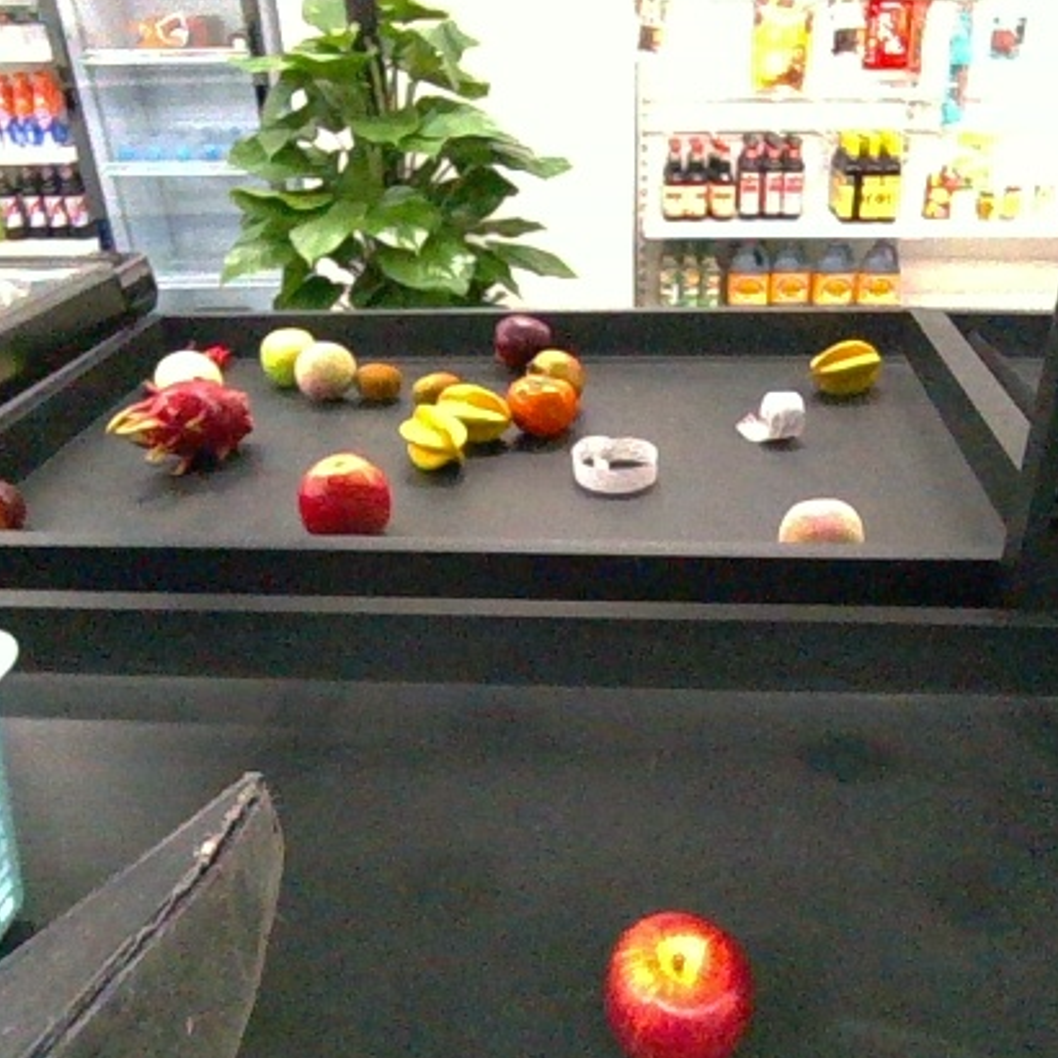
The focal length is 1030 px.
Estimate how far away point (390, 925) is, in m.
0.64
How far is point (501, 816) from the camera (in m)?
0.72
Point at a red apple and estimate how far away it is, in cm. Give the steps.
Pixel: (674, 992)
Endpoints: (607, 994), (752, 994)
Size in the image = 752 - 607 = 145 px
Real size ≈ 7.6 cm
Distance from the camera = focal length · real size / size in the image = 1030 · 7.6 / 145 = 54.0 cm
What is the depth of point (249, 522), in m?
1.11
